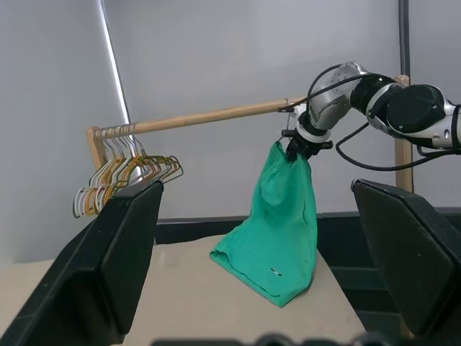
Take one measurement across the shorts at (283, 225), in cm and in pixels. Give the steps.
Physical size ≈ 23.6 cm
Opposite edges: (249, 286), (311, 178)
Apparent size = √((311 − 249)² + (286 − 178)²) = 125 px
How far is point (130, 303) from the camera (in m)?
0.074
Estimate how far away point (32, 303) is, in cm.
5.5
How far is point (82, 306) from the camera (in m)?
0.061
